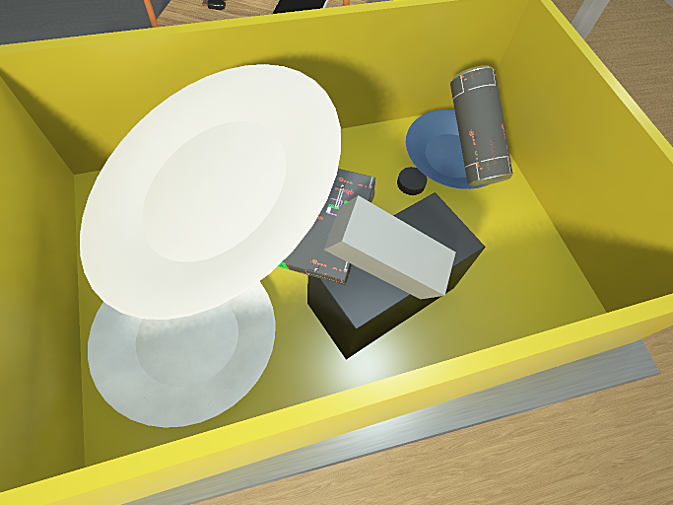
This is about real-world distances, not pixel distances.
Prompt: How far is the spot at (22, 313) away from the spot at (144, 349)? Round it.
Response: 12 centimetres

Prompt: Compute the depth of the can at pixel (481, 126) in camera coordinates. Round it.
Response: 50 centimetres

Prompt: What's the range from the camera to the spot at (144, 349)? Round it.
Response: 44 centimetres

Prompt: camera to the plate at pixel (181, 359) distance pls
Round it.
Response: 43 centimetres

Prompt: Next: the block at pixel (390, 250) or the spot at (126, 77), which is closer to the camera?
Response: the block at pixel (390, 250)

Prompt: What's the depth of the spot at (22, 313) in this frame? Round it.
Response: 35 centimetres

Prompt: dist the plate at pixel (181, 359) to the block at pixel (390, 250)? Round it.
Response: 25 centimetres

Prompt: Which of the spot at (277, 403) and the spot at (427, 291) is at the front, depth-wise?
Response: the spot at (427, 291)

